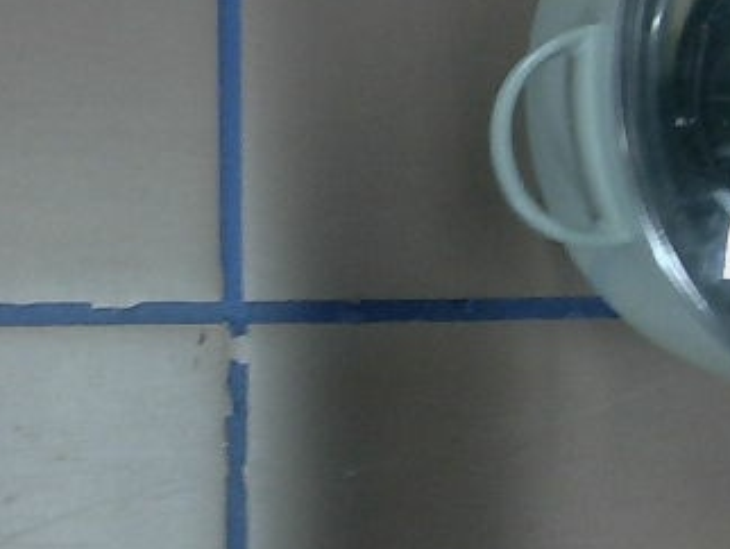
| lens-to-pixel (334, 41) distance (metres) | 0.454 |
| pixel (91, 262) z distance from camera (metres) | 0.459 |
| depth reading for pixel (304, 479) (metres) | 0.477 |
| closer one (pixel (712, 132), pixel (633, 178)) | pixel (633, 178) |
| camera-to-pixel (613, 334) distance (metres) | 0.477 |
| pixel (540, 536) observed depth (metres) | 0.486 |
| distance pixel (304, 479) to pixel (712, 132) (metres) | 0.229 |
